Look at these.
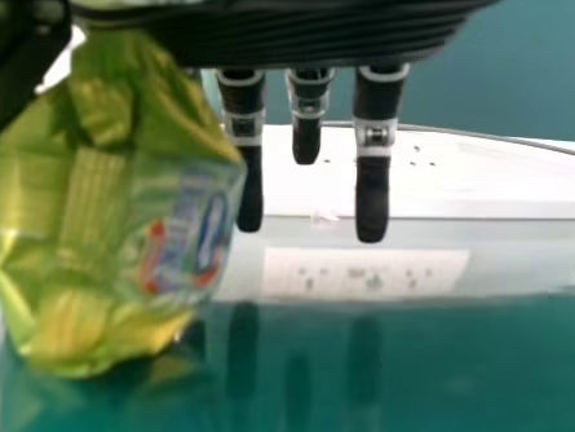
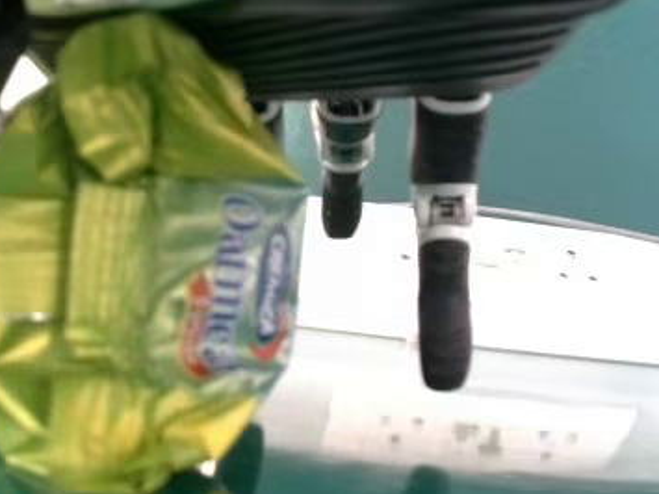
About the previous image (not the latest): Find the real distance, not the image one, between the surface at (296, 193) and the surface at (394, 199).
99 millimetres
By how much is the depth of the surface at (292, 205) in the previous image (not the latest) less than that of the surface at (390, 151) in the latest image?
102 millimetres
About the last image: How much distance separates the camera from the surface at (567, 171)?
577 millimetres
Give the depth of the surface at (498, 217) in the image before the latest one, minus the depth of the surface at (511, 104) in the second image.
-82 millimetres
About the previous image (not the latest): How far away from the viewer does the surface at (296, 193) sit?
474 millimetres
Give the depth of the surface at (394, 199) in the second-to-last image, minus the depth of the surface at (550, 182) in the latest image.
-93 millimetres
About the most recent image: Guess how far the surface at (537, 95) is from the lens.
582 millimetres
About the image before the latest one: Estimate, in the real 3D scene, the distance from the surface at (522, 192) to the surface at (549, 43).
254 millimetres
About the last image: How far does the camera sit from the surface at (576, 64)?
585 millimetres
